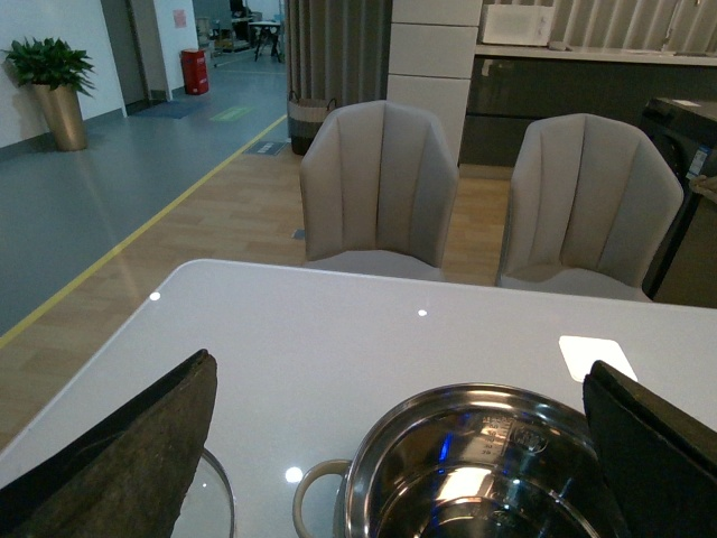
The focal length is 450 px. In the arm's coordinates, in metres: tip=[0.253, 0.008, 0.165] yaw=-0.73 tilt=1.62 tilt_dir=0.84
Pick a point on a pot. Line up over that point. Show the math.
Pot: pixel (370, 458)
Going straight down, the gripper lands: below the image
Gap right in the image ~ 0.009 m
Gap up in the image ~ 0.158 m
Image right, in the arm's axes = (cos(yaw), sin(yaw)) = (cos(-0.73), sin(-0.73)) = (0.745, -0.667)
Image up, in the arm's axes = (-sin(yaw), cos(yaw)) = (0.667, 0.745)
Move = gap right * image right + gap up * image up = 0.009 * (0.745, -0.667) + 0.158 * (0.667, 0.745) = (0.112, 0.112) m
New position = tip + move = (0.253, 0.008) + (0.112, 0.112) = (0.365, 0.120) m
Length of the move = sqrt(0.112**2 + 0.112**2) = 0.158 m
Lined up before the move (within 0.02 m)? 0.158 >= 0.02, so no
